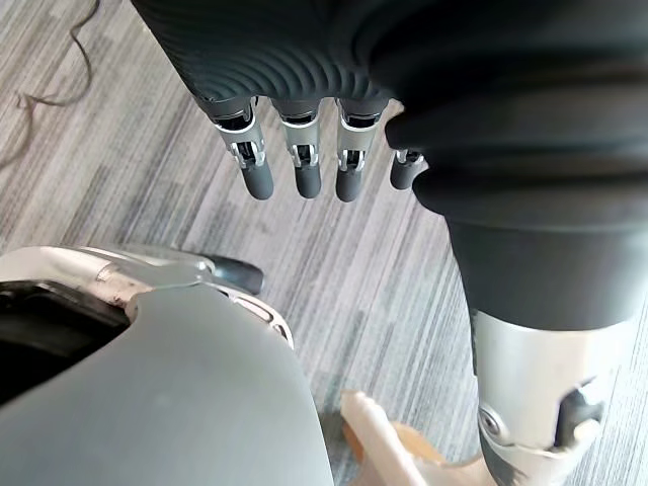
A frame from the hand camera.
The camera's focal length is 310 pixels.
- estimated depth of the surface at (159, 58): 0.597 metres
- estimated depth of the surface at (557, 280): 0.062 metres
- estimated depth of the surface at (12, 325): 0.171 metres
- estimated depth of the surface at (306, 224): 0.619 metres
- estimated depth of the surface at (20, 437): 0.077 metres
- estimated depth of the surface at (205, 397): 0.111 metres
